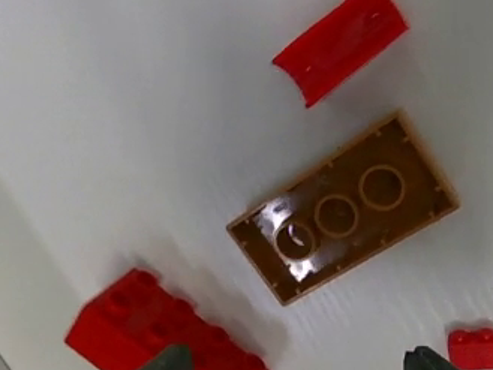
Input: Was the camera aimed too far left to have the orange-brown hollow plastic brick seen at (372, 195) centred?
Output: yes
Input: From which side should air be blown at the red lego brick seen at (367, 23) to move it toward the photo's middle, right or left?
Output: right
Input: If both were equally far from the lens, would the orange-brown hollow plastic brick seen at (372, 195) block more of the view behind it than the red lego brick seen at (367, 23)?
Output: yes
